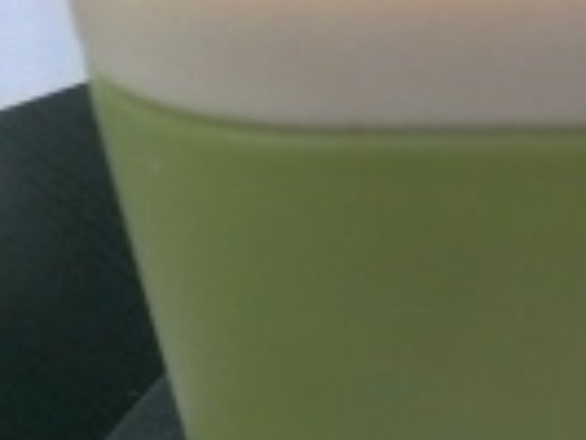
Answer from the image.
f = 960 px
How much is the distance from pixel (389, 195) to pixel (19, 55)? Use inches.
The distance is about 79 inches.
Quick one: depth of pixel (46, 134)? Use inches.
Close to 14 inches.
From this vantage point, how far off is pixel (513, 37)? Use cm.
Looks like 4 centimetres.
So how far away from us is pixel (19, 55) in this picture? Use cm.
198 centimetres from the camera.
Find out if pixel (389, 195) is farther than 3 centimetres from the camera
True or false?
True.
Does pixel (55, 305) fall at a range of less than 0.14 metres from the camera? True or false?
False.
